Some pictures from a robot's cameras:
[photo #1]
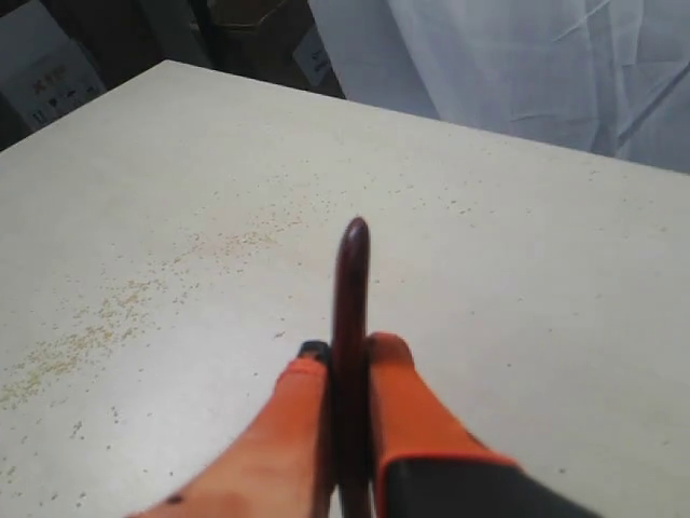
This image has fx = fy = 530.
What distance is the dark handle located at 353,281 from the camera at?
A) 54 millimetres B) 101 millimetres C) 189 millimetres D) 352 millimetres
B
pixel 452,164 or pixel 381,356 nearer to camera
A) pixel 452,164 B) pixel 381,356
B
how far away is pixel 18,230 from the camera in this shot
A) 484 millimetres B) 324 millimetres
A
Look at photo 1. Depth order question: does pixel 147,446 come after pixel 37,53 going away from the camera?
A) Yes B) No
B
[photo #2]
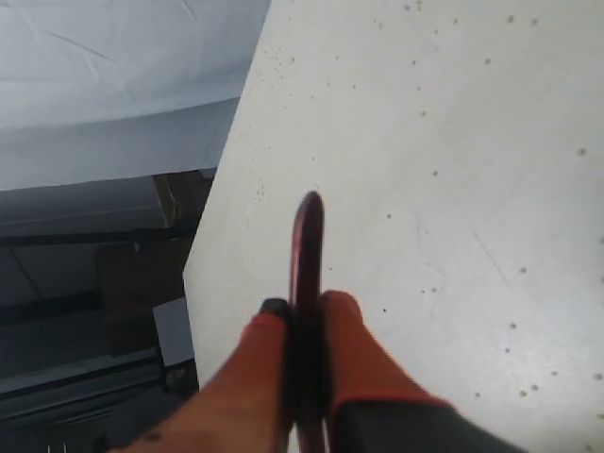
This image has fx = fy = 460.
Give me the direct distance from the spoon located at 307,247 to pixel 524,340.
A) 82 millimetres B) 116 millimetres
A
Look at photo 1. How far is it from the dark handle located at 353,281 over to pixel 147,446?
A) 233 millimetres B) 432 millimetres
A
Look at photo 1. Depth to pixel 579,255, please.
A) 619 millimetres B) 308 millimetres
B
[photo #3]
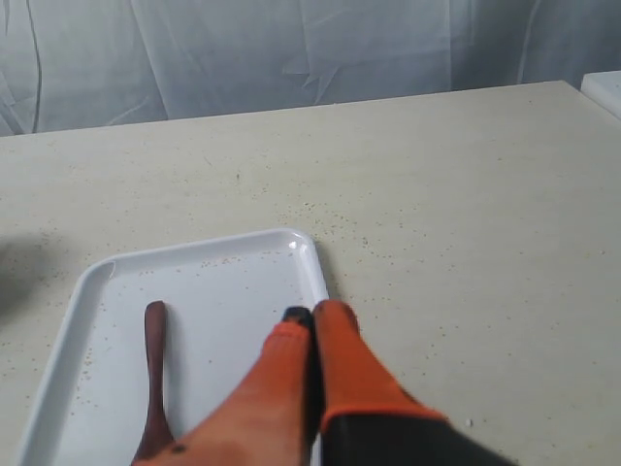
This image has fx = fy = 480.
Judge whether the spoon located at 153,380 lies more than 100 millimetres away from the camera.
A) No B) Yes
B
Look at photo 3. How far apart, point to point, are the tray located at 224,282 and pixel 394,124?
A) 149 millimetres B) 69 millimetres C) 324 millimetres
C
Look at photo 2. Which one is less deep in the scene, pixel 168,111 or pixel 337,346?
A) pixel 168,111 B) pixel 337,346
B
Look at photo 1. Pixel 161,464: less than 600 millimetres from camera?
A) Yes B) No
A
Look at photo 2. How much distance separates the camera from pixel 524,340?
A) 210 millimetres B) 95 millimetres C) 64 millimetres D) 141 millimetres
D
